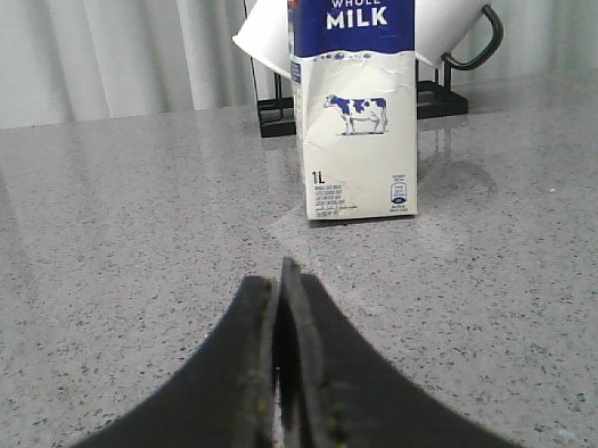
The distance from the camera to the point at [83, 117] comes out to 77.8 centimeters.
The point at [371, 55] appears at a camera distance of 33.2 centimeters.
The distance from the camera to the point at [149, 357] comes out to 26.6 centimeters.
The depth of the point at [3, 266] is 37.0 centimeters.
